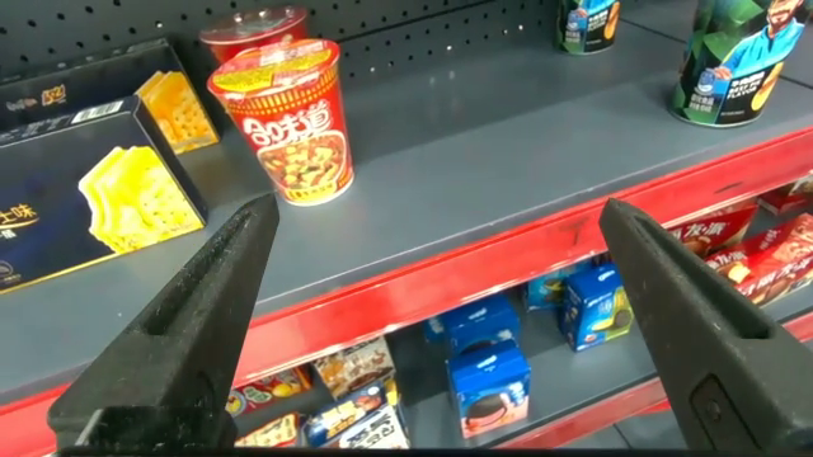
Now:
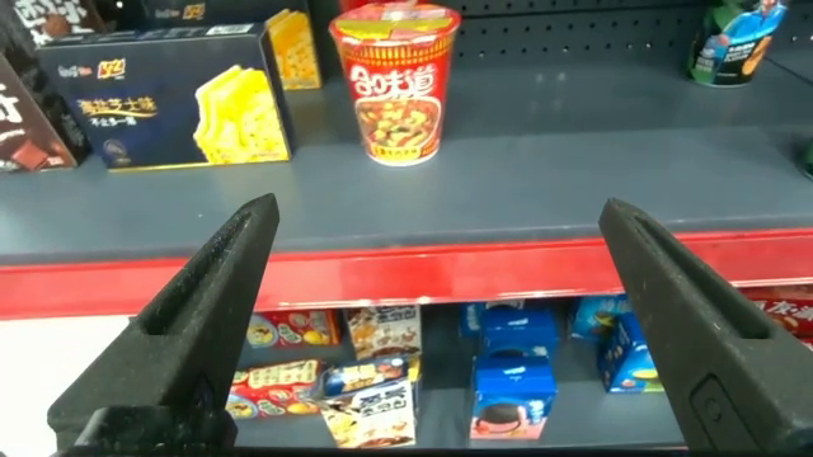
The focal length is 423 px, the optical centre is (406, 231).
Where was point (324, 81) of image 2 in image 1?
[220, 135]
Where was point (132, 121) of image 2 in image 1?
[10, 233]
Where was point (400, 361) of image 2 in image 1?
[377, 388]
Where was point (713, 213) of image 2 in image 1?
[617, 173]
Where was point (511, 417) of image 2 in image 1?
[496, 406]
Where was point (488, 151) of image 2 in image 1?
[402, 166]
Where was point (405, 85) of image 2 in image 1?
[302, 126]
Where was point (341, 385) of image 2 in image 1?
[324, 432]
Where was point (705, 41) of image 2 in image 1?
[567, 16]
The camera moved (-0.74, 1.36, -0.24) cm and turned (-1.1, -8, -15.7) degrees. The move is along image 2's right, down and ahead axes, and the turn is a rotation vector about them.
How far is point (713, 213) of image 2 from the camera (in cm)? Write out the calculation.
Same point in image 1: (617, 173)
Lens distortion: small
Corrected for the turn = (617, 173) rotated by (1.1, 8, 15.7) degrees = (707, 233)
Disparity in y = 233 - 213 = 20 px
Pixels from centre = 233 - 231 = 2 px
Depth = (focal length · move down - pixels from centre · move ahead) / disparity = (423 · 1.36 - 2 · (-0.24)) / 20 = (575.28 - (-0.48)) / 20 = 575.76 / 20 = 28.8 cm
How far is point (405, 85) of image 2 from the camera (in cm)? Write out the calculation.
Same point in image 1: (302, 126)
Lens distortion: small
Corrected for the turn = (302, 126) rotated by (1.1, 8, 15.7) degrees = (394, 104)
Disparity in y = 104 - 85 = 19 px
Pixels from centre = 104 - 231 = -127 px
Depth = (focal length · move down - pixels from centre · move ahead) / disparity = (423 · 1.36 - (-127) · (-0.24)) / 19 = (575.28 - 30.48) / 19 = 544.8 / 19 = 28.7 cm
